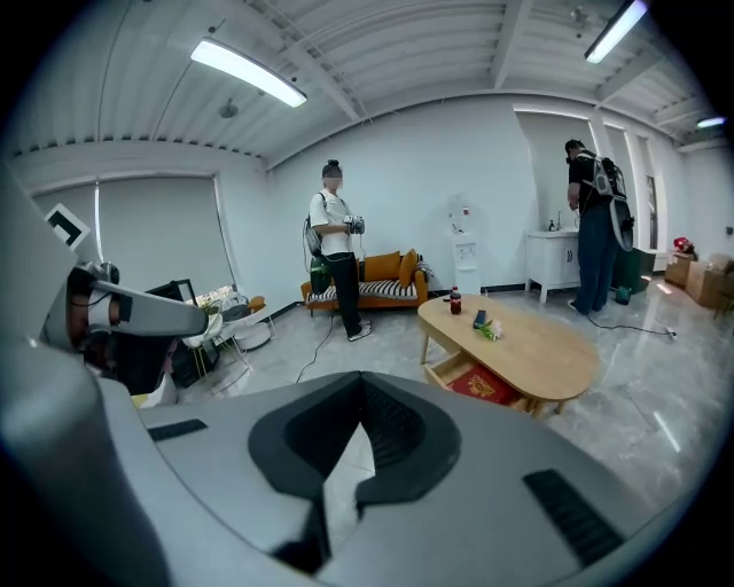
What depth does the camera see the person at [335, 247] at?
1.487 m.

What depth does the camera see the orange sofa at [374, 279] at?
2.401 m.

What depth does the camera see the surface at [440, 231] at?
2.137 m.

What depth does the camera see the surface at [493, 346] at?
0.600 m.

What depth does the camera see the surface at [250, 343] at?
1.814 m.

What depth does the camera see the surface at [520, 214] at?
1.682 m.

